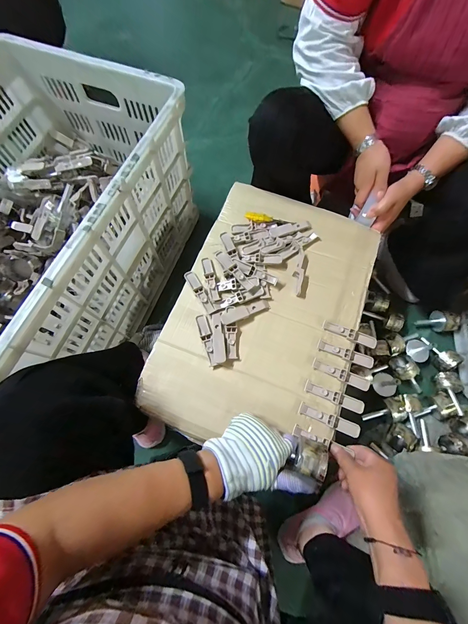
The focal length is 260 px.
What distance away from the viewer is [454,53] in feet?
1.420

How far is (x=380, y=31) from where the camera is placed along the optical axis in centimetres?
46.9

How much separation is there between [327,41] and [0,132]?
2.565 ft

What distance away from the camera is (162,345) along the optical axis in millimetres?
476

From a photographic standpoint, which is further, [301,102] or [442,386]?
[442,386]

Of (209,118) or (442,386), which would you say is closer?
(442,386)

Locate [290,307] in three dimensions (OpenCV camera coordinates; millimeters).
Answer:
(110, -8, 512)

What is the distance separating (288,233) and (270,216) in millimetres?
54

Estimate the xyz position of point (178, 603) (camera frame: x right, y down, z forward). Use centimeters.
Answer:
(-5.9, 31.1, 28.1)

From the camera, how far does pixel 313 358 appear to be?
475mm

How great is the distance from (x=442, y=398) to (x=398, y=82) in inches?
28.05

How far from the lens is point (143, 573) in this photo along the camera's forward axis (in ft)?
0.985

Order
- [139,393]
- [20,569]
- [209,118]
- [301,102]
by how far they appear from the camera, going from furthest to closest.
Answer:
[209,118], [301,102], [139,393], [20,569]

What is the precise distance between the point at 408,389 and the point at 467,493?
0.236 meters

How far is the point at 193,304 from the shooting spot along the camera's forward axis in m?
0.506

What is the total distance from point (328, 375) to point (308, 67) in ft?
1.942

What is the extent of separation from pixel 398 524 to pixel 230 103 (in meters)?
1.405

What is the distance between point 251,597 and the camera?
0.334 metres

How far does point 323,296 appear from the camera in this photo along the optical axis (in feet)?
1.699

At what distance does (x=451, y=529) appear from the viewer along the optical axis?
0.509 metres

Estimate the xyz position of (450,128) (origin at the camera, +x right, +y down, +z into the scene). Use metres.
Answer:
(0.416, -0.354, 0.508)

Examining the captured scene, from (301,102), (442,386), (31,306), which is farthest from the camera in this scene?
(442,386)

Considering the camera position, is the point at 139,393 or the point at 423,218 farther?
the point at 423,218
